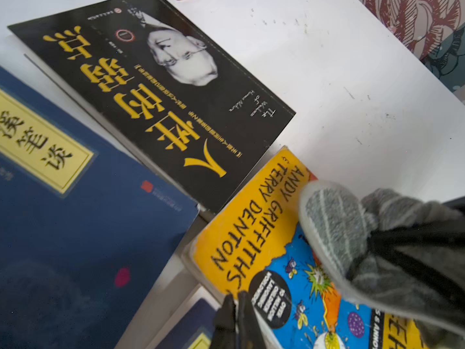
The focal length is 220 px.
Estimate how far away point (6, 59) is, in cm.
18.4
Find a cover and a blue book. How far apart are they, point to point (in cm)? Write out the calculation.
Cover: at (174, 95), depth ≈ 20.8 cm
Blue book: at (55, 226), depth ≈ 13.8 cm
Offset across the image ≈ 11.8 cm
Depth offset = 20.8 − 13.8 = 7.0 cm
Straight-line distance = √(offset across the image² + depth offset²) = √(11.8² + 7.0²) = 13.7 cm
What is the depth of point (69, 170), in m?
0.15
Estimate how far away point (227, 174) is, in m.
0.19
